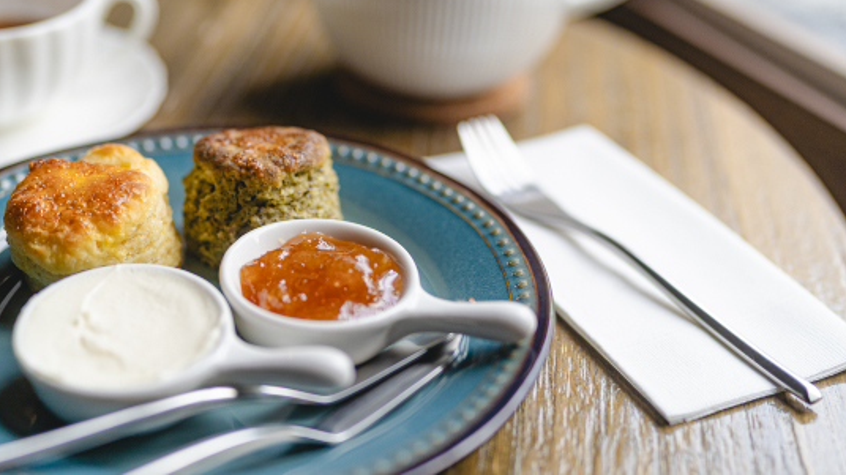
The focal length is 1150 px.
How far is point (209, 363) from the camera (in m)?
0.313
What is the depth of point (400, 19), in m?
0.481
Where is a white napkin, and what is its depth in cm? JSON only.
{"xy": [685, 265], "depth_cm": 40.0}
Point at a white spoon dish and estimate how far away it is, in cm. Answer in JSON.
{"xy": [147, 343], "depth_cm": 32.4}
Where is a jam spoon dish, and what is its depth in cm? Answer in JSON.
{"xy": [371, 324], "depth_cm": 32.8}
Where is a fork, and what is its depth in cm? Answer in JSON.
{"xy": [545, 210], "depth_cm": 42.4}
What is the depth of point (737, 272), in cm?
39.5
